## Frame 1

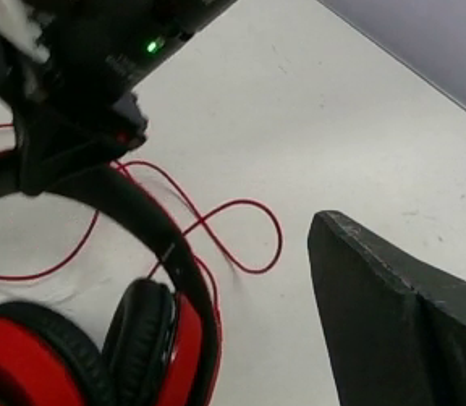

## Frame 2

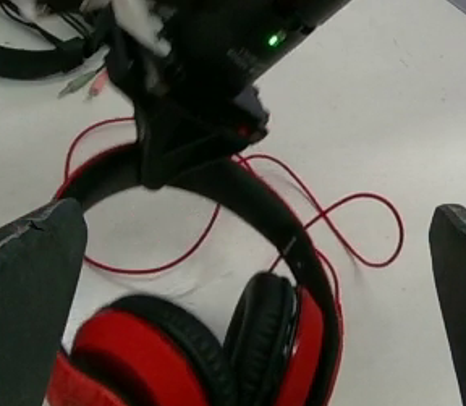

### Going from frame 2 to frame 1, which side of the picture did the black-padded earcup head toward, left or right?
Left.

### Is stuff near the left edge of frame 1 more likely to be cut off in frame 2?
No.

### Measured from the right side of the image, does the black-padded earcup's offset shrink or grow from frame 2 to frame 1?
Grow.

